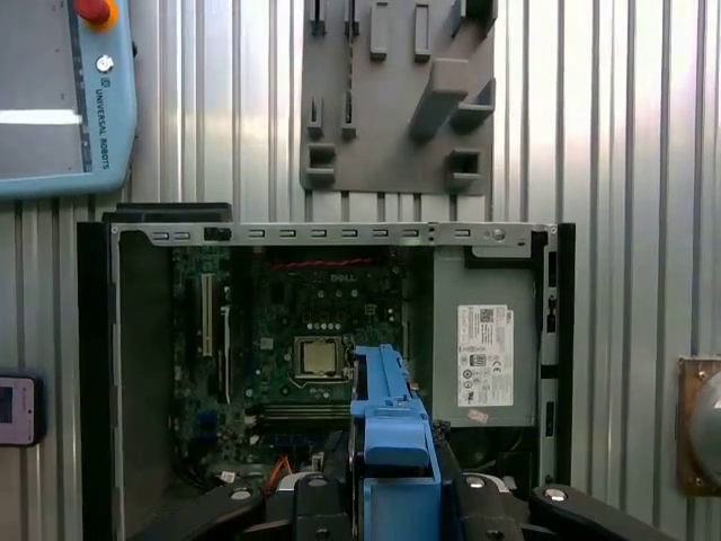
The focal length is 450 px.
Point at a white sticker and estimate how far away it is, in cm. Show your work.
Position in the image: (486, 356)
Endpoints: (485, 304), (485, 407)
Size in the image = 407 - 304 = 103 px
Actual size ≈ 7.8 cm
Distance from the camera = focal length · actual size / size in the image = 450 · 7.8 / 103 = 34.1 cm
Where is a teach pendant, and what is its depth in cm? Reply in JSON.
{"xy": [56, 90], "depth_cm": 44.6}
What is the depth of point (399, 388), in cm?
17.9
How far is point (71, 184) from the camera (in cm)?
44.4
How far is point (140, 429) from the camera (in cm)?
37.1
